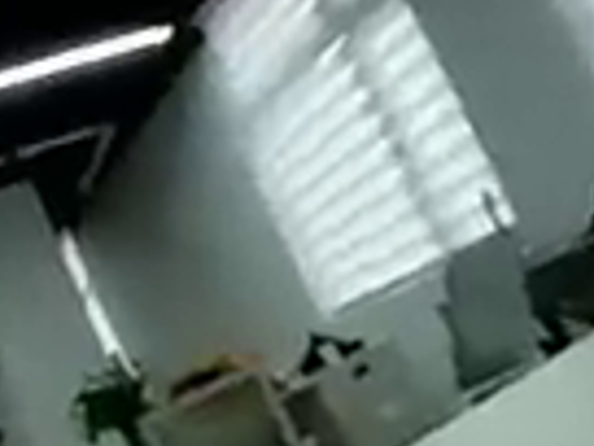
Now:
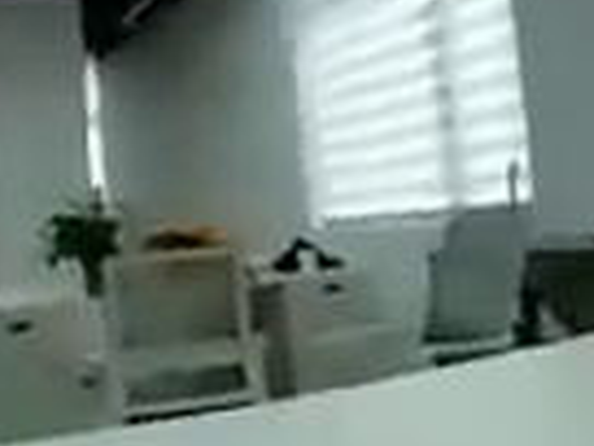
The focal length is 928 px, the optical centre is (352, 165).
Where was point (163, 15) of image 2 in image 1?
[116, 170]
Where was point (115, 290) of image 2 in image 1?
[159, 444]
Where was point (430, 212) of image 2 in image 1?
[424, 267]
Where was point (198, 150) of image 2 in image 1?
[192, 287]
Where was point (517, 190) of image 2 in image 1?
[498, 217]
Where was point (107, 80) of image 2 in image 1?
[85, 250]
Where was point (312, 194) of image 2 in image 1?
[312, 291]
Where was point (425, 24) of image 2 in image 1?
[360, 93]
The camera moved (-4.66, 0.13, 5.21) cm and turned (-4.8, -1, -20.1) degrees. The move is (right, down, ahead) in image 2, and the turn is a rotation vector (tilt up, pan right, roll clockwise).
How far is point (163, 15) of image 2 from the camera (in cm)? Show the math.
In image 1: (116, 170)
Lens distortion: small
With the camera's turn undone = (116, 170) rotated by (4.8, 1, 20.1) degrees = (158, 15)
Shift in x = 158 − 163 = -5 px, too small to triangulate
Estimated depth ≈ 542.5 cm
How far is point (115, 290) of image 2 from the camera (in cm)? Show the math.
In image 1: (159, 444)
Lens distortion: too large to triangulate
Estimated depth ≈ 288.4 cm
